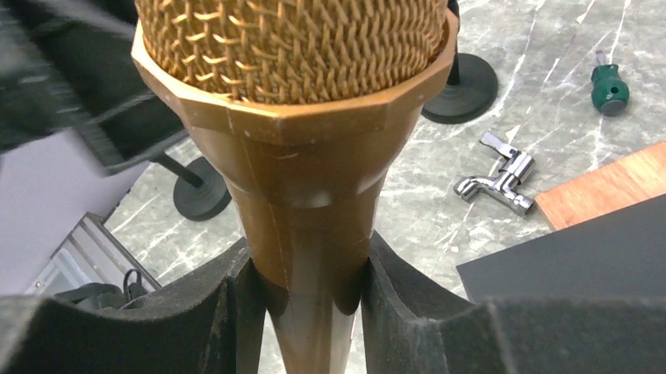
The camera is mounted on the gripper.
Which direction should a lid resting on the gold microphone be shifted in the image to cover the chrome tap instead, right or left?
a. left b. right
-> b
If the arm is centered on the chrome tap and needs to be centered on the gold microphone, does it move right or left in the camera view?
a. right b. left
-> b
